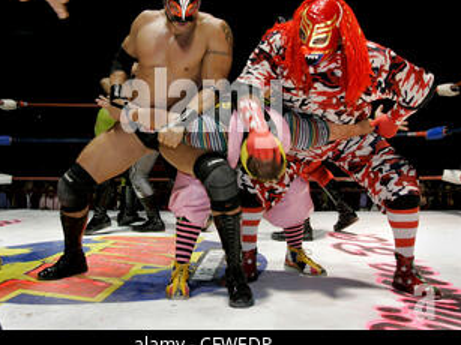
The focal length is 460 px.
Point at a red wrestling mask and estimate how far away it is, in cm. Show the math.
Position in the image: (323, 41)
Endpoints: (299, 6), (364, 90)
Apparent size = √((364 − 299)² + (90 − 6)²) = 106 px
Real size ≈ 45.0 cm
Distance = focal length × real size / apparent size = 460 × 45.0 / 106 = 195.3 cm
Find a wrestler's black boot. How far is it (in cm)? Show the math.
Position in the image: (233, 261)
Endpoints: (225, 215), (242, 306)
Apparent size = √((242 − 225)² + (306 − 215)²) = 93 px
Real size ≈ 37.1 cm
Distance = focal length × real size / apparent size = 460 × 37.1 / 93 = 183.5 cm
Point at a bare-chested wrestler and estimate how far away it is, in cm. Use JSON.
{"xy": [161, 125], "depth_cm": 214.6}
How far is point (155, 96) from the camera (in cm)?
227.0
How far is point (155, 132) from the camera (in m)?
2.128
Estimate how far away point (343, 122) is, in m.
2.140
